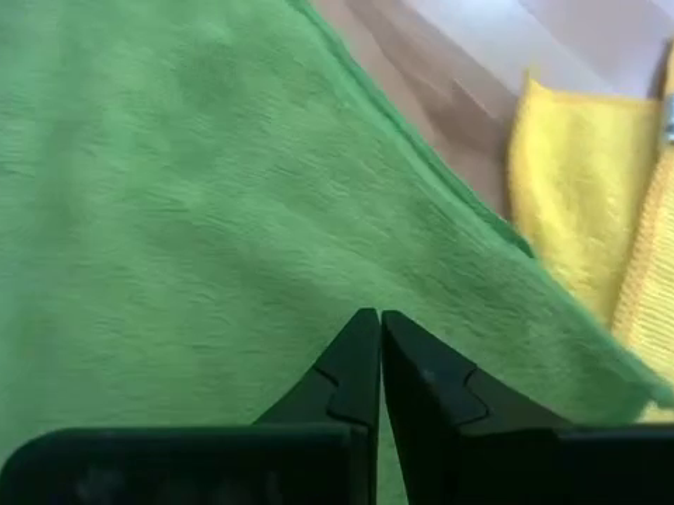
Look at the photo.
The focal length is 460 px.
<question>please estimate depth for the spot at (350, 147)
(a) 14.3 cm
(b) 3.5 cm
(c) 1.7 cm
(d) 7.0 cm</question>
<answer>a</answer>
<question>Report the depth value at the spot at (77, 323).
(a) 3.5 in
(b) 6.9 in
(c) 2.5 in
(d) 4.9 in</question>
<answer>d</answer>
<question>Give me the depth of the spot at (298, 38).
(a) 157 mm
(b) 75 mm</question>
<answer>a</answer>
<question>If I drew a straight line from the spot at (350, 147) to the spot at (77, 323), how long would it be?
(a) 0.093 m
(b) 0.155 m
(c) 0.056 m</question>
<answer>a</answer>
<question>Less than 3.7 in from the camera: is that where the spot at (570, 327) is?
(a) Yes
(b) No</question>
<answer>b</answer>
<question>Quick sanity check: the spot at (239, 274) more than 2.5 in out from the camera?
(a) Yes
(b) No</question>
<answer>a</answer>
